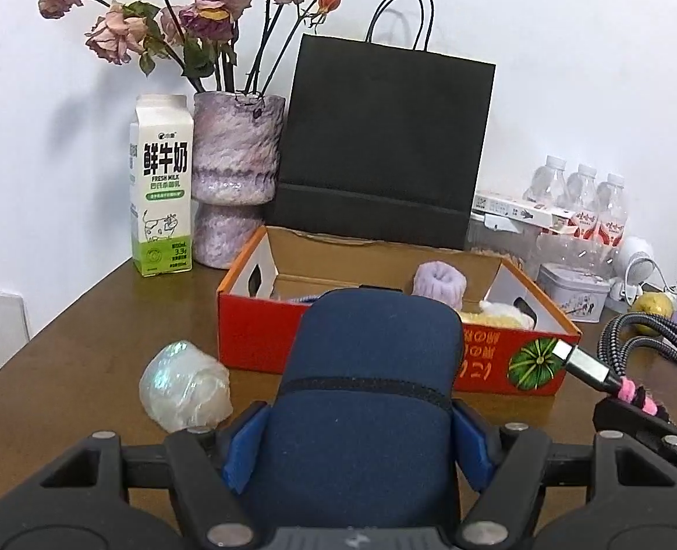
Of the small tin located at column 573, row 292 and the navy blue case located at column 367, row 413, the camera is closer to the navy blue case.
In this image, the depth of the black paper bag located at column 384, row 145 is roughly 0.532 m.
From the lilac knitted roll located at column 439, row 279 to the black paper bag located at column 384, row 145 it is 0.182 m.
